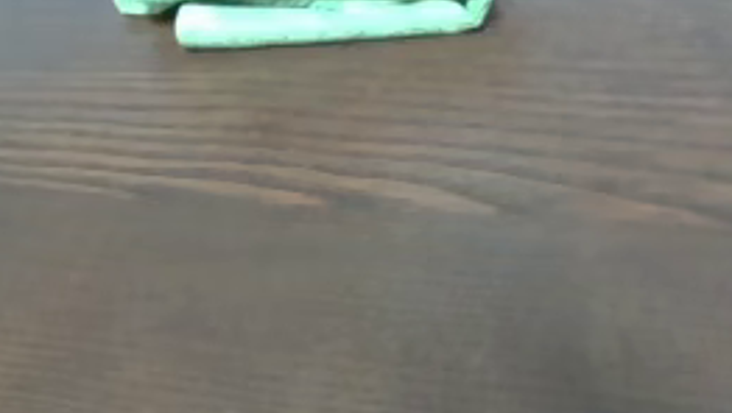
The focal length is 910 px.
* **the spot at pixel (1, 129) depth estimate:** 15.1 in
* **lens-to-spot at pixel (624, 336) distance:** 10.7 in
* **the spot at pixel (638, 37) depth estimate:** 15.1 in
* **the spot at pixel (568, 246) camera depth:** 11.9 in
